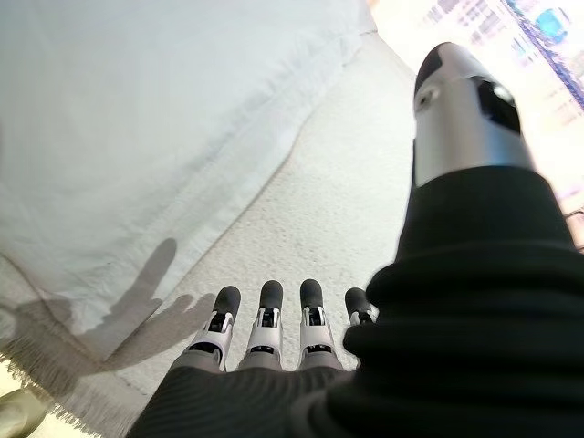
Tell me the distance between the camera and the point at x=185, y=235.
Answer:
9.8 inches.
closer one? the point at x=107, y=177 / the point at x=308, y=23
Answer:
The point at x=107, y=177.
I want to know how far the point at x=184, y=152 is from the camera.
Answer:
9.1 inches.
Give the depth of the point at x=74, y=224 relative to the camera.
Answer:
8.7 inches.
